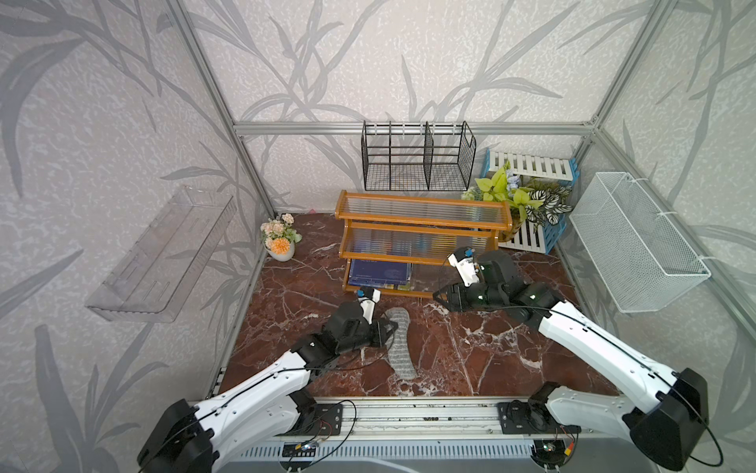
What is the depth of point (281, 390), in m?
0.516
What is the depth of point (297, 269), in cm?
105.6
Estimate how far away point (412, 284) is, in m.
1.009
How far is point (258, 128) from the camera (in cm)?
95.6
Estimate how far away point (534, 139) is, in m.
1.021
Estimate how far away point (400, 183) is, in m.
1.176
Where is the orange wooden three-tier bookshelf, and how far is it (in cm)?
(390, 244), 107.6 cm
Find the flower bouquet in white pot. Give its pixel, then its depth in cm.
(279, 236), 99.9 cm
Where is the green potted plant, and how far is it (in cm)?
(503, 185), 94.3 cm
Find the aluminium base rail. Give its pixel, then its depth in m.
(448, 420), 0.762 m
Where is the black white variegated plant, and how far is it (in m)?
(553, 195), 0.913 m
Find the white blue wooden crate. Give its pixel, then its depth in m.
(540, 237), 1.129 m
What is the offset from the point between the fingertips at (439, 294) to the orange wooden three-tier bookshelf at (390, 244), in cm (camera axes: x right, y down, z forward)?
-13.6, -12.3, 31.7
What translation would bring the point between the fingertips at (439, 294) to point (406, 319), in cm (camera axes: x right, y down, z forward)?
-8.5, 8.1, 6.2
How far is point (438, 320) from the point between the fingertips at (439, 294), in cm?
20.9
